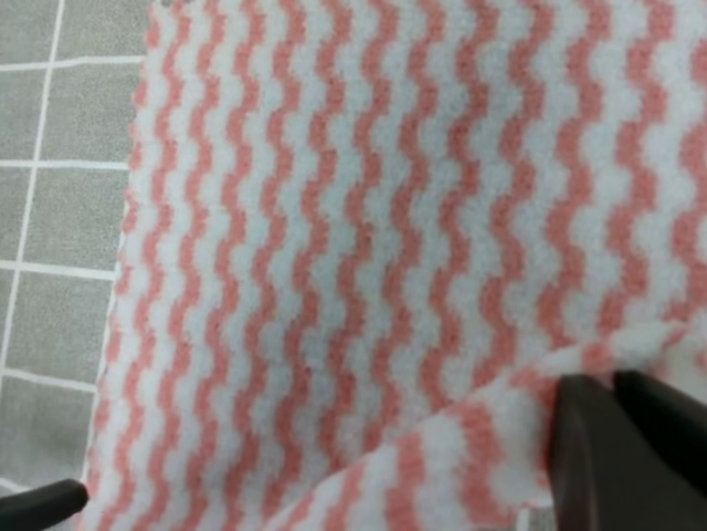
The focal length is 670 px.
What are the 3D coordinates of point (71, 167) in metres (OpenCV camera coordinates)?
(-0.100, -0.043, 0.249)

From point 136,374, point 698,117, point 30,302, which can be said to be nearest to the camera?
point 698,117

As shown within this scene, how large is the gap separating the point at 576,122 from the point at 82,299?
172mm

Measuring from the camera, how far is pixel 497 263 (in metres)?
0.181

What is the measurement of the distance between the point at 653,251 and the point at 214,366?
13.1 cm

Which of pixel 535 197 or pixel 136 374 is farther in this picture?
pixel 136 374

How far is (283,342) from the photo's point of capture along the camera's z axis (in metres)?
0.205

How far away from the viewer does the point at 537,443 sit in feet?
0.384

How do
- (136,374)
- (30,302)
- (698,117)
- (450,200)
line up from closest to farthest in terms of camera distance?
(698,117) → (450,200) → (136,374) → (30,302)

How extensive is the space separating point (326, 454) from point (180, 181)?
103 millimetres

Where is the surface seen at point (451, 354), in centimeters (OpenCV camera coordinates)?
(3.0, 1.9, 18.3)

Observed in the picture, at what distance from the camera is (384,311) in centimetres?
19.2

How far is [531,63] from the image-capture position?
0.604 feet

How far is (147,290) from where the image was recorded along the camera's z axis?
8.97 inches

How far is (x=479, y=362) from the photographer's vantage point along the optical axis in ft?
0.590

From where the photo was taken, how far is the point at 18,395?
247 mm

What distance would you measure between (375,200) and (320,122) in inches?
1.26

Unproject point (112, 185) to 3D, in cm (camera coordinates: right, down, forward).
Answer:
(-8.2, -3.5, 24.0)

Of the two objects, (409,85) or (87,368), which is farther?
(87,368)

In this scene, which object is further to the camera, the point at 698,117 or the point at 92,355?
the point at 92,355

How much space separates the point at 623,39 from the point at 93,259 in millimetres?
182

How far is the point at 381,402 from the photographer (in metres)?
0.189

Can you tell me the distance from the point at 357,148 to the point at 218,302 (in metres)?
0.066
